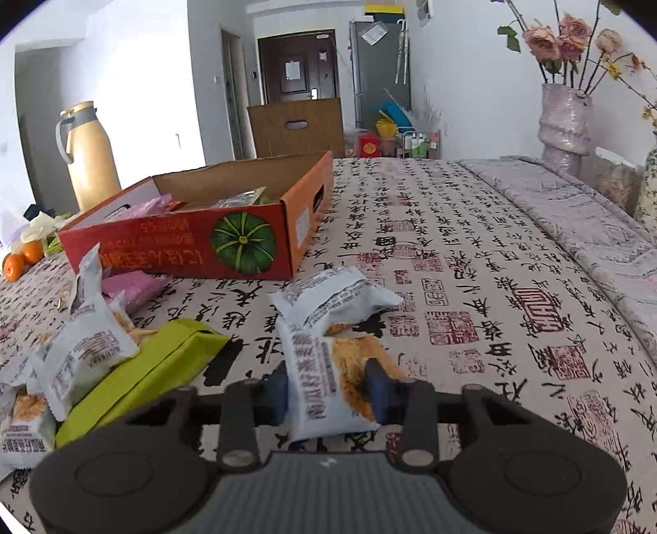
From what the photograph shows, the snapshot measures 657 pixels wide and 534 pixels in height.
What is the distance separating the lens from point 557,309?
203mm

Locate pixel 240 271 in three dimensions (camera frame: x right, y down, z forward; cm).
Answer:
(-7.9, -2.3, 26.3)

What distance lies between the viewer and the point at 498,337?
0.614ft

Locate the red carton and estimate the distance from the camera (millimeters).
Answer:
(185, 242), 252 millimeters

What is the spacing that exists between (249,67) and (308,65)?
92.8 centimetres

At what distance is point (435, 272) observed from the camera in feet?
0.849

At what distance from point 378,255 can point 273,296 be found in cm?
12.0

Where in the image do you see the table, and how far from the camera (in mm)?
(472,247), 293 mm

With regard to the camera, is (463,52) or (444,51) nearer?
(463,52)

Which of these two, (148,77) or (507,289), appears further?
(148,77)

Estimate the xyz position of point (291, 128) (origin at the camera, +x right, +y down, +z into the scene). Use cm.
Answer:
(-15.9, -70.2, 113.0)

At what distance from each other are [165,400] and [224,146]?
3570mm

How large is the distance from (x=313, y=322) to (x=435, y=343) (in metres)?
0.081

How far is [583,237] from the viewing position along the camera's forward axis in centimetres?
28.4

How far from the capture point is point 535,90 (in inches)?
25.14

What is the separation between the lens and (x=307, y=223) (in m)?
0.296

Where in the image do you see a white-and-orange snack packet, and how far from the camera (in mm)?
[329, 382], 123 mm

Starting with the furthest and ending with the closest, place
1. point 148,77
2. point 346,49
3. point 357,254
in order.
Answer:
point 346,49 > point 148,77 > point 357,254

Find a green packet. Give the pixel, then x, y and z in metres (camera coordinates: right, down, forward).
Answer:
(144, 370), at (-0.111, 0.044, 0.156)

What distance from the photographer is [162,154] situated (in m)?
2.470

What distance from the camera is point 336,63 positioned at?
3651 mm
